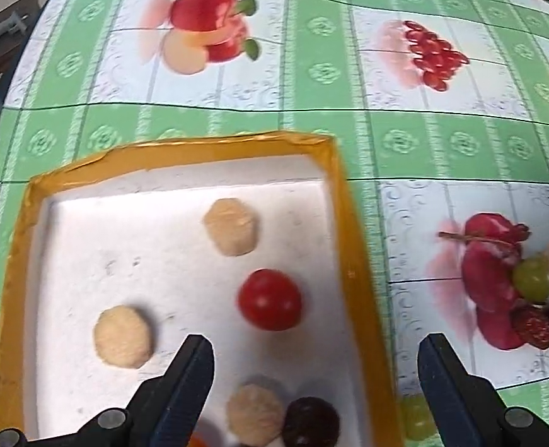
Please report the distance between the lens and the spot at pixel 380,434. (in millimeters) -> 148mm.
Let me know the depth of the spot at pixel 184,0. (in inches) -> 10.8in.
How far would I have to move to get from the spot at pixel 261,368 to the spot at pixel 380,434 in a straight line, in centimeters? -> 6.9cm.
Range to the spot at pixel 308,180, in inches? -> 9.1in.
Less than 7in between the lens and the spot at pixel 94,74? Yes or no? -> No.
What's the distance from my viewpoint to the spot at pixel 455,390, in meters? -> 0.079m.
